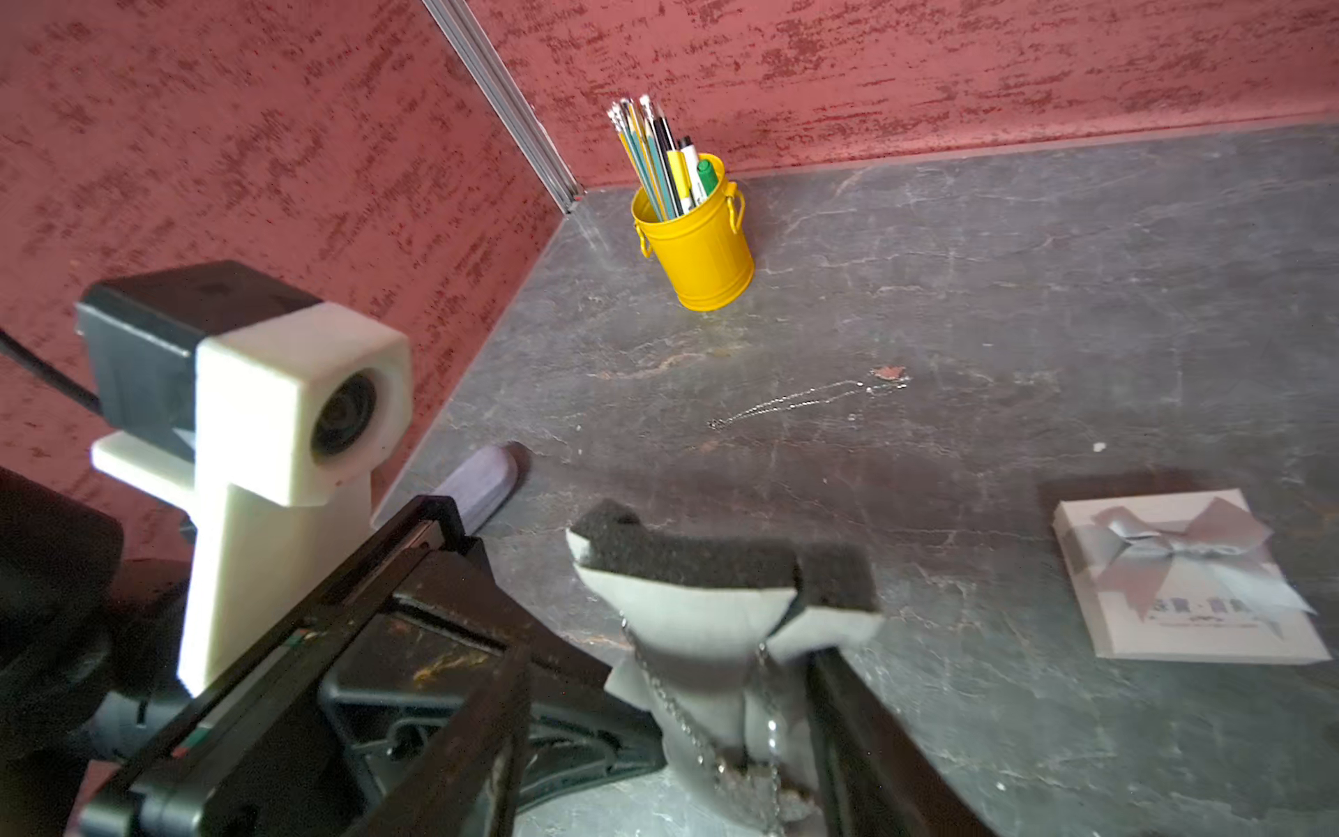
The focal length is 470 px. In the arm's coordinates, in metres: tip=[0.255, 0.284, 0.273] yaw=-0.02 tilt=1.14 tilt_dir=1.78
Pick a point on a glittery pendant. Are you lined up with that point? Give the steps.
Glittery pendant: at (750, 787)
Spot straight below the gripper: (856, 743)
Offset right in the picture ≈ 0.009 m (measured in the arm's xy plane; from this camera angle, the point appears left of the landing spot)
Offset up in the picture ≈ -0.017 m
Picture right, in the arm's axes = (cos(yaw), sin(yaw)) = (cos(-0.02), sin(-0.02)) = (1.000, -0.020)
Picture up, in the arm's axes = (-sin(yaw), cos(yaw)) = (0.020, 1.000)
Move = offset right * picture right + offset up * picture up = 0.009 * (1.000, -0.020) + (-0.017) * (0.020, 1.000) = (0.009, -0.017) m
New position = tip + move = (0.255, 0.284) + (0.009, -0.017) = (0.264, 0.267) m
Length of the move = sqrt(0.009^2 + (-0.017)^2) = 0.019 m
Lined up (within 0.02 m)? 0.019 < 0.02, so yes
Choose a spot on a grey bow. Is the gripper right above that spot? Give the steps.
Grey bow: at (1183, 542)
Spot straight below the gripper: (856, 743)
Offset right in the picture ≈ 0.179 m
Offset up in the picture ≈ 0.075 m
Picture right, in the arm's axes = (cos(yaw), sin(yaw)) = (cos(-0.02), sin(-0.02)) = (1.000, -0.020)
Picture up, in the arm's axes = (-sin(yaw), cos(yaw)) = (0.020, 1.000)
Move = offset right * picture right + offset up * picture up = 0.179 * (1.000, -0.020) + 0.075 * (0.020, 1.000) = (0.180, 0.071) m
New position = tip + move = (0.255, 0.284) + (0.180, 0.071) = (0.435, 0.355) m
Length of the move = sqrt(0.180^2 + 0.071^2) = 0.193 m
Lined up (within 0.02 m)? 0.193 >= 0.02, so no
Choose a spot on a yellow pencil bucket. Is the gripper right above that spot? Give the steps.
Yellow pencil bucket: at (699, 240)
Spot straight below the gripper: (856, 743)
Offset right in the picture ≈ -0.045 m
Offset up in the picture ≈ 0.368 m
Picture right, in the arm's axes = (cos(yaw), sin(yaw)) = (cos(-0.02), sin(-0.02)) = (1.000, -0.020)
Picture up, in the arm's axes = (-sin(yaw), cos(yaw)) = (0.020, 1.000)
Move = offset right * picture right + offset up * picture up = -0.045 * (1.000, -0.020) + 0.368 * (0.020, 1.000) = (-0.038, 0.369) m
New position = tip + move = (0.255, 0.284) + (-0.038, 0.369) = (0.217, 0.653) m
Length of the move = sqrt((-0.038)^2 + 0.369^2) = 0.371 m
Lined up (within 0.02 m)? 0.371 >= 0.02, so no
